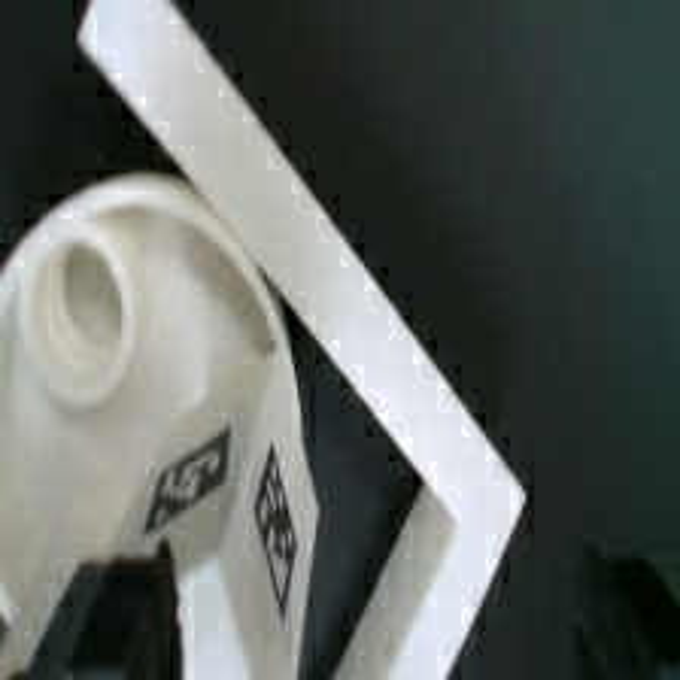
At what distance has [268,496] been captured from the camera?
0.12m

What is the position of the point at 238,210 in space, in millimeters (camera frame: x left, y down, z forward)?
(33, -21, 147)

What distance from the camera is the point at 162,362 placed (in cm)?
17.1

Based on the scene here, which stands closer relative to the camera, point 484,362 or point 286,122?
point 286,122

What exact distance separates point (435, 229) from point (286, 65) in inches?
2.68

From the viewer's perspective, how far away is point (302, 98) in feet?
0.58

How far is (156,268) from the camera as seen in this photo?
0.17 m

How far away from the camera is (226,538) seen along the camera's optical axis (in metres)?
0.10

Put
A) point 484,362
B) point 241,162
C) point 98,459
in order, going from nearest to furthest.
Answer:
point 241,162 → point 98,459 → point 484,362

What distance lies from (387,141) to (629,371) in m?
0.13

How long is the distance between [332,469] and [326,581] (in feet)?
0.09

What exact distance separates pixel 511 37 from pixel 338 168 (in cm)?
7.5

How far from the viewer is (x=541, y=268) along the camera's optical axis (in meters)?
0.20

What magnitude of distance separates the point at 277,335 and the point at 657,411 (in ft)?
0.60

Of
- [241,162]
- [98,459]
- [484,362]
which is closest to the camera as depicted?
[241,162]

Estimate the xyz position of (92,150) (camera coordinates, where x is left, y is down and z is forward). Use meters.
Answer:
(0.087, -0.036, 0.166)

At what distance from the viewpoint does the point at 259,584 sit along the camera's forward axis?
110 mm

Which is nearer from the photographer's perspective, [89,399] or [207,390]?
[89,399]

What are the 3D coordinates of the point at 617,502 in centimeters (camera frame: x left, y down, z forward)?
(-12.8, 4.4, 22.6)

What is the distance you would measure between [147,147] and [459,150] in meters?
0.12

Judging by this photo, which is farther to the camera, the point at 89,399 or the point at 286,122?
the point at 286,122

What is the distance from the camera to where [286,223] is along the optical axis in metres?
0.15

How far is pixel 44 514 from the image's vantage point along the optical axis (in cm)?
16.6
